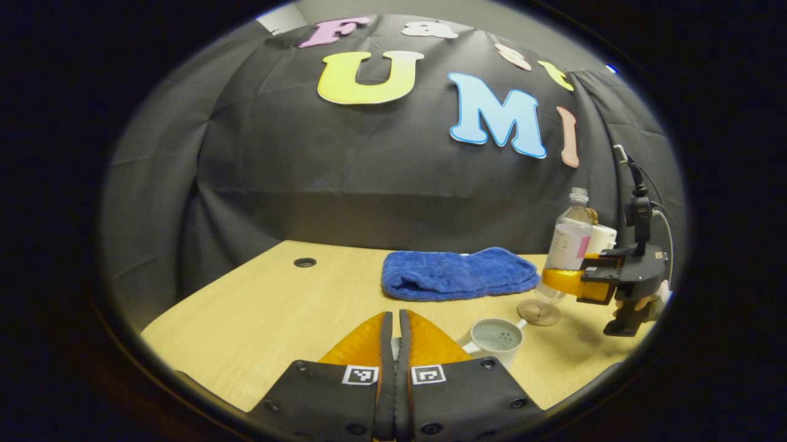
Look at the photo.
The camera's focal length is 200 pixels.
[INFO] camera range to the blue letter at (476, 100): 48.2 centimetres
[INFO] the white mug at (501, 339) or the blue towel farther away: The blue towel
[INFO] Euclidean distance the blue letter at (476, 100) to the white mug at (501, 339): 71.6 centimetres
